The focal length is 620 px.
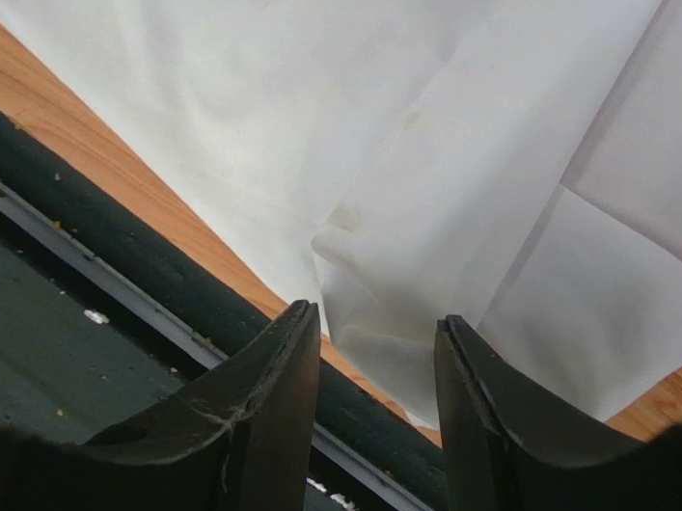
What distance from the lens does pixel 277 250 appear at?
0.549 feet

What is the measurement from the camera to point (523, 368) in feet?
0.510

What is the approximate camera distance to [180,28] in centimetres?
15.3

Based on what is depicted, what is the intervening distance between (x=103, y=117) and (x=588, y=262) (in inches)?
5.14

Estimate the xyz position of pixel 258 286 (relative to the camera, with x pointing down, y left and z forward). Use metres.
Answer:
(0.009, 0.023, 0.176)

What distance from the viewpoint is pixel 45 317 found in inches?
8.04

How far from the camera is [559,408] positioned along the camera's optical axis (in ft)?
0.278

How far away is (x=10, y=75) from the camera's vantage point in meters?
0.174

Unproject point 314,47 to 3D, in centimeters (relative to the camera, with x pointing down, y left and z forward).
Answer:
(-4.8, 0.6, 14.5)

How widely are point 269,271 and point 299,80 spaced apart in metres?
0.052

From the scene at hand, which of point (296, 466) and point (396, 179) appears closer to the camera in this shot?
point (296, 466)

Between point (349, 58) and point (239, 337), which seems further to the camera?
point (239, 337)

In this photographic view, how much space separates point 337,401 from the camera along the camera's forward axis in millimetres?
191

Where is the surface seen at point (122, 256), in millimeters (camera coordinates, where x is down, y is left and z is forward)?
(0, 69, 202)

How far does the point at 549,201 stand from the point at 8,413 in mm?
200

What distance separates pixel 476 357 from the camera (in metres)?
0.108

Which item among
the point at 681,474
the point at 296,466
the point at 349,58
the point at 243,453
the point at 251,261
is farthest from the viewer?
the point at 251,261

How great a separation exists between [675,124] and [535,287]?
4.7cm

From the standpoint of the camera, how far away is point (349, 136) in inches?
5.90

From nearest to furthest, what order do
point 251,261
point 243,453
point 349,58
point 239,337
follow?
point 243,453 < point 349,58 < point 251,261 < point 239,337

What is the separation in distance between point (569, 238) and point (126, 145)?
0.386 ft

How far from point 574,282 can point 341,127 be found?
0.067 m

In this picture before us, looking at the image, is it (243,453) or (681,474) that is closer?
(681,474)
